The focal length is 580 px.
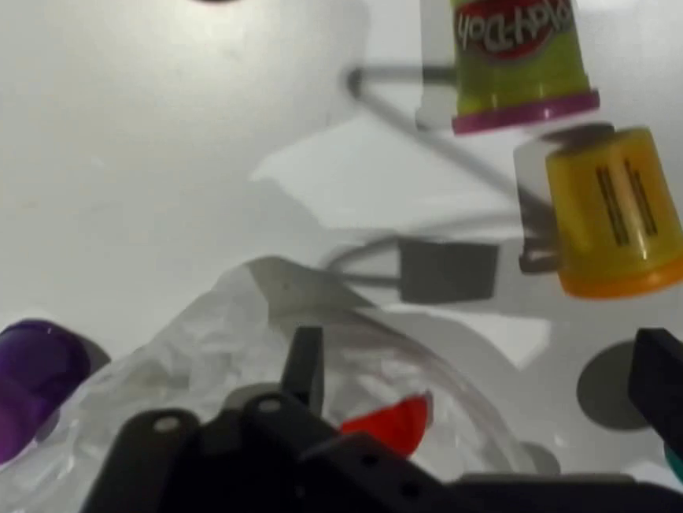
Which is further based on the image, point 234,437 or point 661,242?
point 661,242

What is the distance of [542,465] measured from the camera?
29.4cm

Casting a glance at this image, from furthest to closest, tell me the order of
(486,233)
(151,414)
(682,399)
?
(486,233) → (682,399) → (151,414)

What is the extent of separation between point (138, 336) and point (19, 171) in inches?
3.56

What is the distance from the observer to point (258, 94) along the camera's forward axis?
0.238 metres

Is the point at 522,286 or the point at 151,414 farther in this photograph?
the point at 522,286

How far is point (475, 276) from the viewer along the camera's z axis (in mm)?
258

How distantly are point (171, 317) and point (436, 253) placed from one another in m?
0.130

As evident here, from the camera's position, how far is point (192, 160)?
25.1cm

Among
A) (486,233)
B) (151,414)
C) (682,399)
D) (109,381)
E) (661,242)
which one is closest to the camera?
(151,414)

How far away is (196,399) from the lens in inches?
8.48

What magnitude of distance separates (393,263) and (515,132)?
76mm

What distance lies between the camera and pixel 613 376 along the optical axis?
271 millimetres

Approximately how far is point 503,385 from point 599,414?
0.052m

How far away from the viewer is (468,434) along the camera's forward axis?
233 mm

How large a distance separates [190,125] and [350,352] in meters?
0.116

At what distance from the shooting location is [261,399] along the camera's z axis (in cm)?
11.5

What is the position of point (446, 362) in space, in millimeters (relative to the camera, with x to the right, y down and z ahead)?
(50, 50, 270)

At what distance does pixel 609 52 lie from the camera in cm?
21.9

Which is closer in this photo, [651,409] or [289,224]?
[651,409]

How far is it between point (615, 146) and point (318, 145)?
0.378 feet

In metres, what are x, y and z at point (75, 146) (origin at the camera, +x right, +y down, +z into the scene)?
(-0.113, -0.047, 0.254)

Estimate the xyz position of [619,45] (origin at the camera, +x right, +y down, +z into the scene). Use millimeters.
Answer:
(107, -81, 218)
